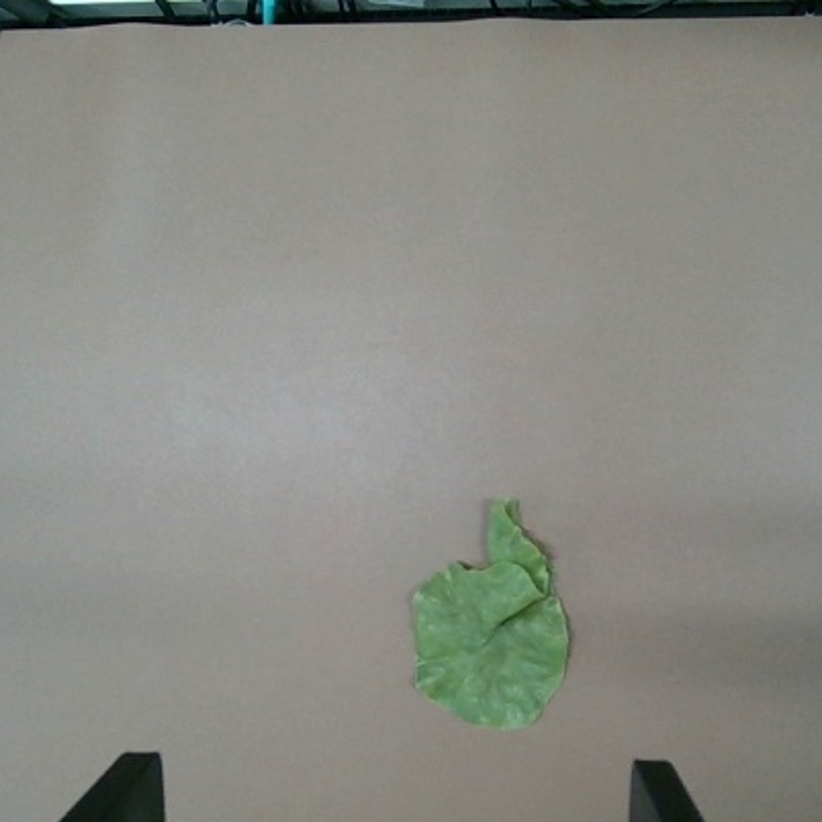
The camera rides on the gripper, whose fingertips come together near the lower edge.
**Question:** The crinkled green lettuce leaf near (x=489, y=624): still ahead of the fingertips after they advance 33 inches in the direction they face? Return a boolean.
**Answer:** False

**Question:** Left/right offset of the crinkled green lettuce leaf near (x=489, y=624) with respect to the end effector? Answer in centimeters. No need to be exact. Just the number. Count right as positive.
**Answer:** 4

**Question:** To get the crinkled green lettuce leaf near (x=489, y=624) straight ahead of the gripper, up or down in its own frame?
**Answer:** down

